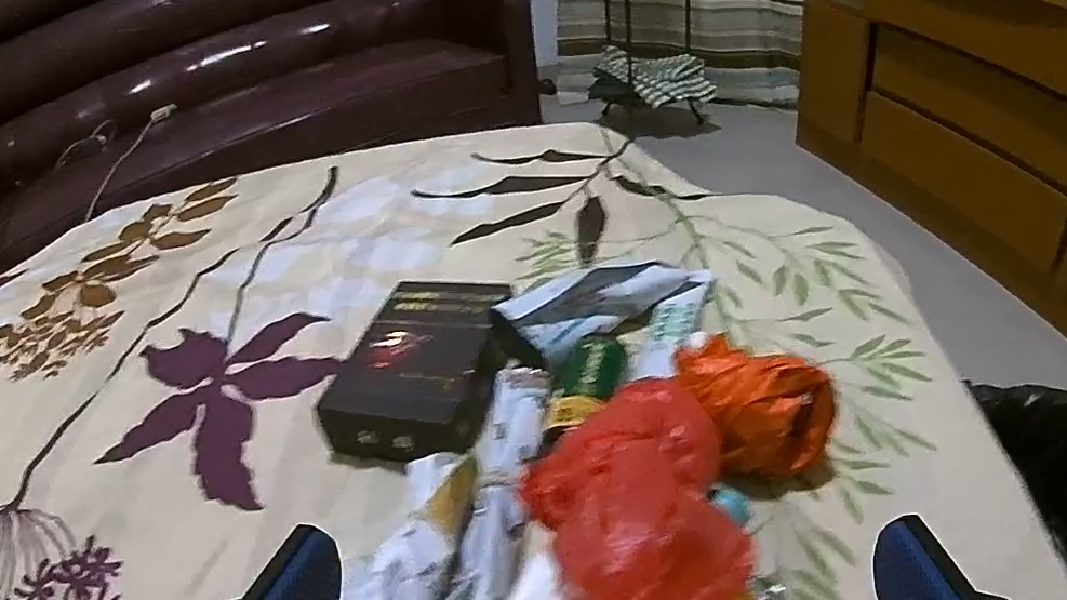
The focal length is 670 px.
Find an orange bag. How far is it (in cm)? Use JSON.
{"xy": [772, 404], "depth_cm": 20.5}
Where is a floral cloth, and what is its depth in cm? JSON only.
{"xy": [69, 458], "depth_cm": 22.7}
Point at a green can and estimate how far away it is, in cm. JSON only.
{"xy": [592, 370], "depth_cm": 23.8}
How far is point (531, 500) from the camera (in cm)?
17.9
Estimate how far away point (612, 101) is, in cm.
200.1
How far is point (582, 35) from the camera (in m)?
2.196
